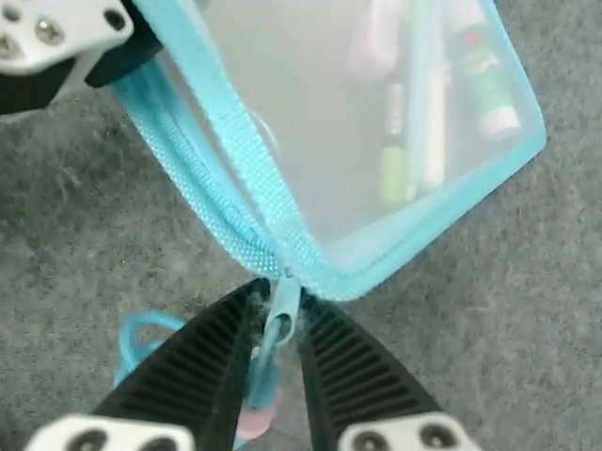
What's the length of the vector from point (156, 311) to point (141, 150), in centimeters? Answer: 8.6 cm
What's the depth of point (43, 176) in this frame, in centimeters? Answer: 21.3 cm
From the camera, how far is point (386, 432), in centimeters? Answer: 7.6 cm
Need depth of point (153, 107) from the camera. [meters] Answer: 0.145 m
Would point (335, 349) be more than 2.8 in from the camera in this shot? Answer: yes
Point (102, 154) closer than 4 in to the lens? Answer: no
